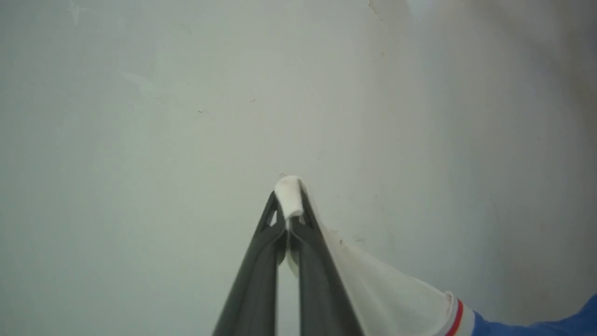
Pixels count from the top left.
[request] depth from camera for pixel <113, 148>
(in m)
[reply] Looks like 0.306 metres.
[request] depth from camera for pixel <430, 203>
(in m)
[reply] Looks like 0.388 metres.
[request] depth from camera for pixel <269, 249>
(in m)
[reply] Looks like 0.074 metres.
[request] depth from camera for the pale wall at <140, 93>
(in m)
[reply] Looks like 0.311 metres.
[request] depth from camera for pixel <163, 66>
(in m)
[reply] Looks like 0.323 metres.
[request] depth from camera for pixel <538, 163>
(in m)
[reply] Looks like 0.451 metres.
